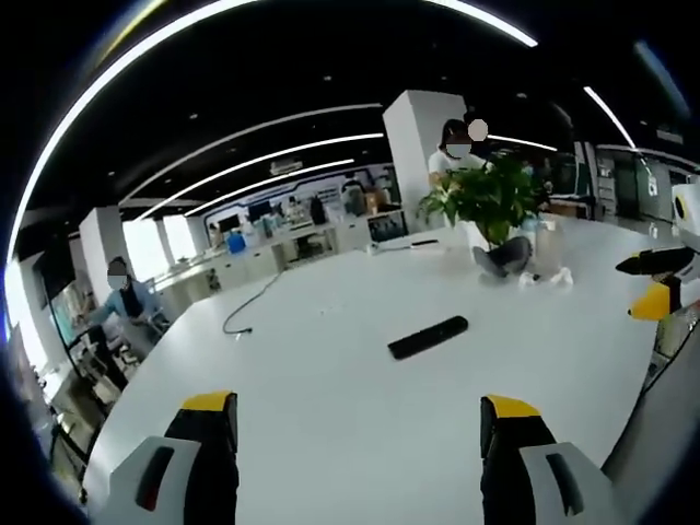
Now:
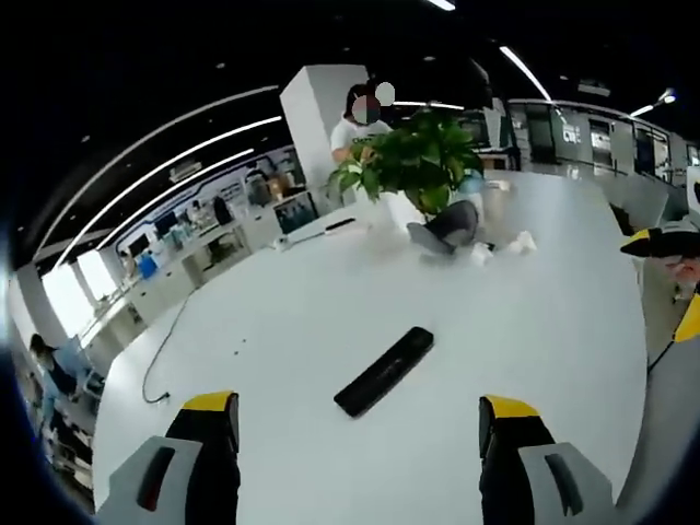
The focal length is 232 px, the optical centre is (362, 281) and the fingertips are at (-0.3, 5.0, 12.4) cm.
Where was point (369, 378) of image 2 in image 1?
[416, 338]
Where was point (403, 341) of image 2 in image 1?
[447, 322]
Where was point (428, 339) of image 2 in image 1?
[464, 325]
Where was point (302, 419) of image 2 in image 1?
[359, 355]
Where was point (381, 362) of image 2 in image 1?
[428, 330]
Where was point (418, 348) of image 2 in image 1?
[456, 328]
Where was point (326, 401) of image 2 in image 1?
[381, 348]
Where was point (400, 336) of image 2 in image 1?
[446, 319]
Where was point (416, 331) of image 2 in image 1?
[457, 319]
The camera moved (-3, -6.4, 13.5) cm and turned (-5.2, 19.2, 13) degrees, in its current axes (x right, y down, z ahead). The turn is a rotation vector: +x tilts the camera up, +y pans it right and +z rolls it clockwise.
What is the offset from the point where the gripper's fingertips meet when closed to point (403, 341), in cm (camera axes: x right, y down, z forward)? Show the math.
In image 1: (447, 322)
Lens distortion: small
With the camera's turn undone = (447, 322) rotated by (5.2, -19.2, -13) degrees = (370, 288)
Shift in y = 288 - 341 = -53 px
Pixels from centre = 288 - 281 = 7 px
Depth = (focal length · move down - pixels from centre · move ahead) / shift = (232 · (-6.4) - 7 · 13.5) / (-53) = (-1484.8 - 94.5) / (-53) = -1579.3 / (-53) = 29.8 cm
Right of the camera ≈ 5.4 cm
Down from the camera ≈ 8.1 cm
Offset = (right, down, depth) - fingertips = (5.4, 8.1, 29.8) - (-0.3, 5.0, 12.4) = (5.7, 3.1, 17.4) cm
Is that point where the fingertips would close? no
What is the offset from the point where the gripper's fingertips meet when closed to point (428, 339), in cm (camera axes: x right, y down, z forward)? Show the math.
In image 1: (464, 325)
Lens distortion: small
With the camera's turn undone = (464, 325) rotated by (5.2, -19.2, -13) degrees = (385, 287)
Shift in y = 287 - 339 = -52 px
Pixels from centre = 287 - 281 = 6 px
Depth = (focal length · move down - pixels from centre · move ahead) / shift = (232 · (-6.4) - 6 · 13.5) / (-52) = (-1484.8 - 81) / (-52) = -1565.8 / (-52) = 30.1 cm
Right of the camera ≈ 9.0 cm
Down from the camera ≈ 8.0 cm
Offset = (right, down, depth) - fingertips = (9.0, 8.0, 30.1) - (-0.3, 5.0, 12.4) = (9.3, 3.0, 17.7) cm
Is that point where the fingertips would close? no
